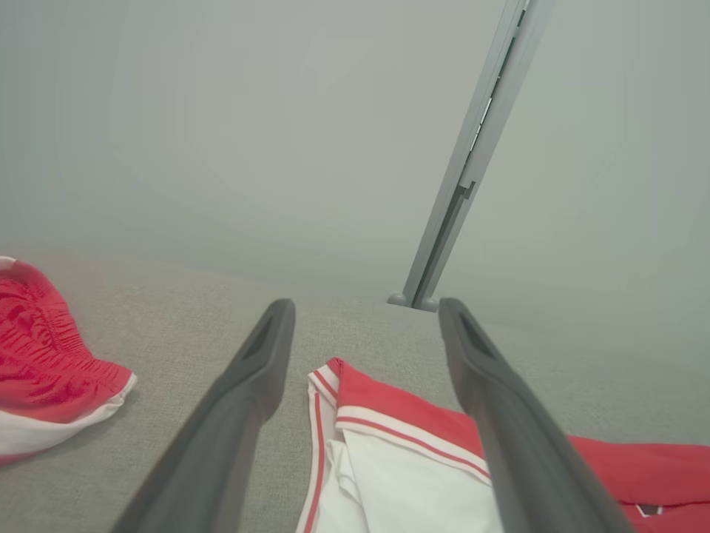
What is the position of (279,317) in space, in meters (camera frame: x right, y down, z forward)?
(-0.019, 0.013, 0.095)

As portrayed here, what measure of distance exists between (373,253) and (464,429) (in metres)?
0.497

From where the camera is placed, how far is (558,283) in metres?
0.776

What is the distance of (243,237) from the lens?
70.5cm

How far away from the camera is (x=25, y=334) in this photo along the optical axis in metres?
0.258

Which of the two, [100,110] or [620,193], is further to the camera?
[620,193]

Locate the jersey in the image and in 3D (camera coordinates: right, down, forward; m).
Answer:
[411,437], at (0.038, 0.115, 0.238)

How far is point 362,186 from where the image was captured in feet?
2.194

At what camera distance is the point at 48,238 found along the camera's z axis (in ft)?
2.274

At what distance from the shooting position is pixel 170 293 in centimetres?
36.8

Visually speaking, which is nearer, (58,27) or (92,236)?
(58,27)

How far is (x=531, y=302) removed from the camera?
0.796 meters

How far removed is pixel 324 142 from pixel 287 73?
0.381ft

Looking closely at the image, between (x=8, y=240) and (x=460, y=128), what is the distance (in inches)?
33.78

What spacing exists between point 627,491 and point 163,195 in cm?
74.5

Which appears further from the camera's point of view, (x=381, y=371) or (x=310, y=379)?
(x=381, y=371)

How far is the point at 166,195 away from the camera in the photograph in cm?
66.5

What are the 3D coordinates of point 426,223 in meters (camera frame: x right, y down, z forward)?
(0.138, -0.083, 0.707)
